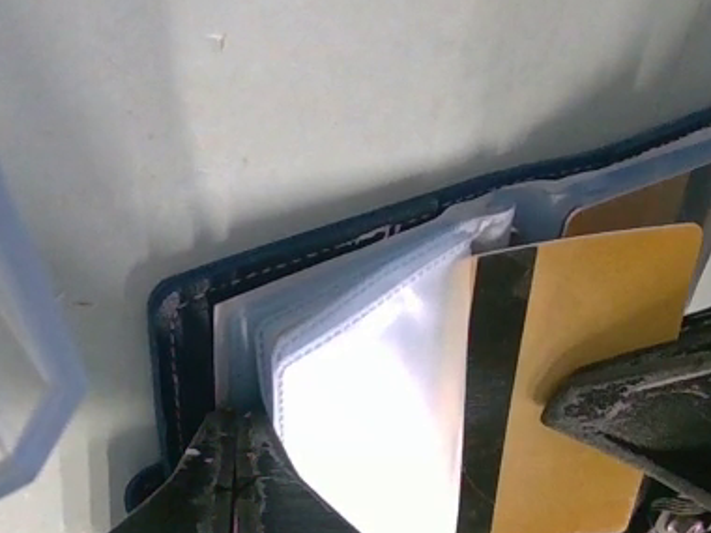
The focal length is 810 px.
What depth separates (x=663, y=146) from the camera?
186mm

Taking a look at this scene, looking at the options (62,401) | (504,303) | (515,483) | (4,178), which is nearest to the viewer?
(4,178)

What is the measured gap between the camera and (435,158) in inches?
5.66

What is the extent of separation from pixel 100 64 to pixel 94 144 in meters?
0.010

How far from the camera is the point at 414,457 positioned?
0.168 metres

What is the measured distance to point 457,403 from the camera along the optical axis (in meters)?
0.169

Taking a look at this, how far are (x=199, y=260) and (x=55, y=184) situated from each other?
0.091 ft

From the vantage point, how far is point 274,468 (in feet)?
0.372

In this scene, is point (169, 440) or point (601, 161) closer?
point (169, 440)

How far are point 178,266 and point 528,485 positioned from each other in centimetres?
10.7

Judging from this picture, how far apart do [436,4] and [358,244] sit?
3.9 cm

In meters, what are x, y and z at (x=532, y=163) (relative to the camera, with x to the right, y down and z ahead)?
(0.033, -0.019, 0.162)

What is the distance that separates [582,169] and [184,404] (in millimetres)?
95

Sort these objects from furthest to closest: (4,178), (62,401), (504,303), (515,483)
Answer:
(515,483), (504,303), (62,401), (4,178)

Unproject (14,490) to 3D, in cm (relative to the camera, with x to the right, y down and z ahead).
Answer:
(-5.5, 3.6, 12.3)

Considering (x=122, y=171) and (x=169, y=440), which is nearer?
(x=122, y=171)

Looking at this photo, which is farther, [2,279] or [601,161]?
[601,161]

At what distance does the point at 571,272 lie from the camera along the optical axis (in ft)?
0.533

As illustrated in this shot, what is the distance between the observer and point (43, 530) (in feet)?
0.431

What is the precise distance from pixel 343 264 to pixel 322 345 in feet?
0.046

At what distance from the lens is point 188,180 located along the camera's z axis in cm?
11.4

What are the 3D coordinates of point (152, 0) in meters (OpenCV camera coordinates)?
(-0.025, -0.032, 0.098)

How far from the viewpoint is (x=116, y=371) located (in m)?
0.124
